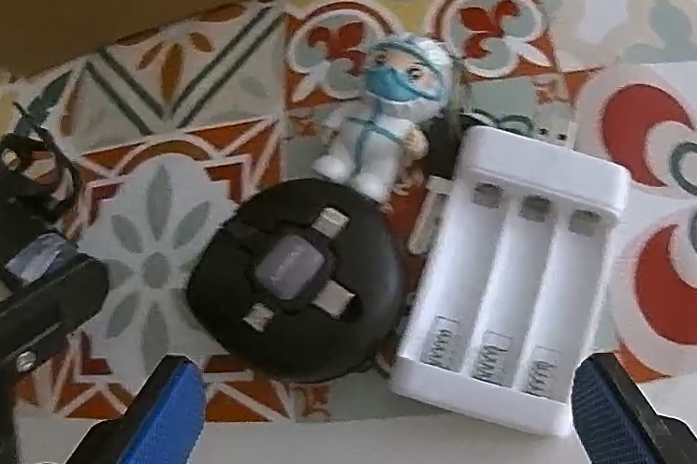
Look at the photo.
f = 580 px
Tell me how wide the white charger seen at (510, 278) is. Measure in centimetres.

4.9

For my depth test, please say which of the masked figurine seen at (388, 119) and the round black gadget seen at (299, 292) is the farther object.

masked figurine

